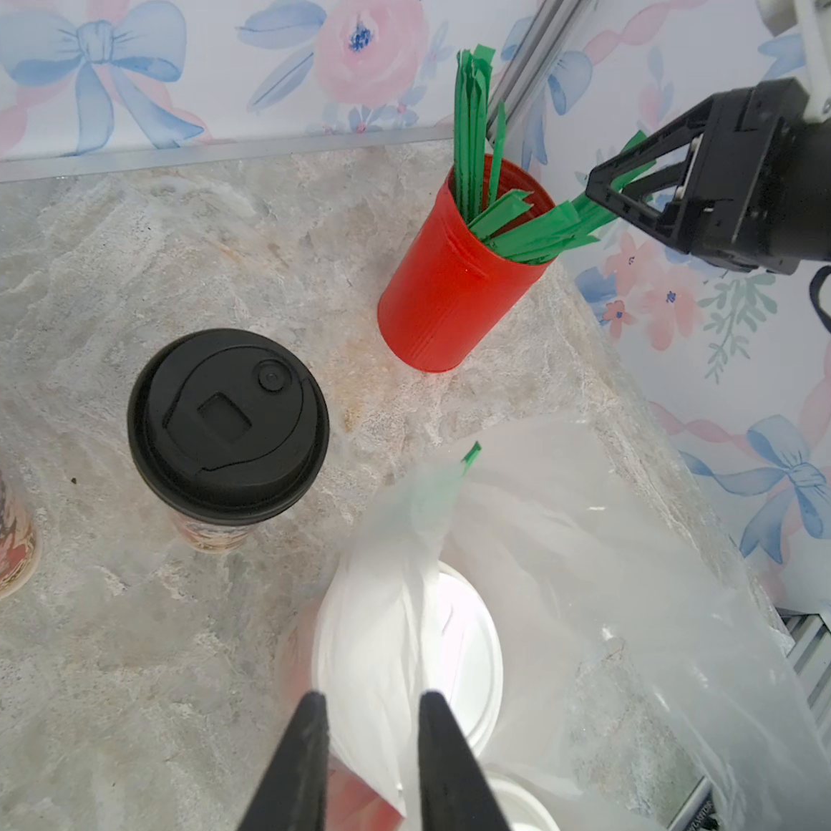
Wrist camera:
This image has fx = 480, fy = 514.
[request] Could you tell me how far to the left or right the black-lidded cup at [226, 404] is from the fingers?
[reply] left by 6.7 centimeters
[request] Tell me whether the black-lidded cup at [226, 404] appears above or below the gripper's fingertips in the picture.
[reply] above
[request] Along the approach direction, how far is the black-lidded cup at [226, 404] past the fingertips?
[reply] 13.2 centimeters
